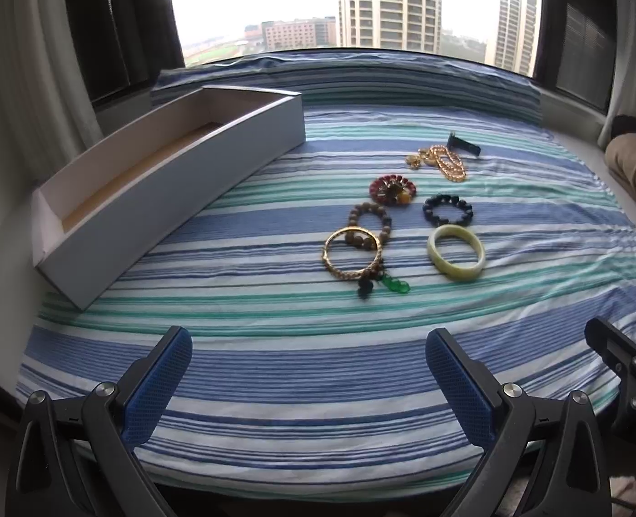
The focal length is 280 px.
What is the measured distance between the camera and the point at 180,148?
1.713 feet

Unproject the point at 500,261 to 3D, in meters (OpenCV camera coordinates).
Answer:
(0.231, 0.006, 0.300)

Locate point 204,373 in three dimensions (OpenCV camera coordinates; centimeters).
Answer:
(-10.5, 10.9, 23.3)

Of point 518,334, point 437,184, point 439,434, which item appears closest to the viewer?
point 439,434

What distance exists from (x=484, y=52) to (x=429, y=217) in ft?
2.628

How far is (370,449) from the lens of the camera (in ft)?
0.611

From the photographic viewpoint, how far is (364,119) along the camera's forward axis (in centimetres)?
56.6

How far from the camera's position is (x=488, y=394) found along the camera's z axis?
0.209 feet

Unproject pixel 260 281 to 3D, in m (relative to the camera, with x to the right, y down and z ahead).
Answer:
(-0.062, 0.025, 0.301)

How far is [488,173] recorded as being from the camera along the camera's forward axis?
42.5 cm

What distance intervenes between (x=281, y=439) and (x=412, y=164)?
1.422 feet

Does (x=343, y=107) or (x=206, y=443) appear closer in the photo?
(x=206, y=443)

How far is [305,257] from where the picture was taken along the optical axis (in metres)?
0.321

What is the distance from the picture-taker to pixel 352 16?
1.938 feet

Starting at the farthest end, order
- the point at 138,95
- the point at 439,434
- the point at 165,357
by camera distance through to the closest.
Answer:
the point at 138,95, the point at 439,434, the point at 165,357

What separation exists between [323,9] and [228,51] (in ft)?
1.042

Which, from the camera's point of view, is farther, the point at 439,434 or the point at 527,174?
the point at 527,174

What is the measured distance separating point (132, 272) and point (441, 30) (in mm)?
1006

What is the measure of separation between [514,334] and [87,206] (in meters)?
0.712

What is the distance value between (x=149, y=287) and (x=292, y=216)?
20.8 centimetres

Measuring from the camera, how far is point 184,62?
648 mm

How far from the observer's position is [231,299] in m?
0.287

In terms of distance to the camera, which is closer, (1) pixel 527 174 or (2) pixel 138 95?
(1) pixel 527 174
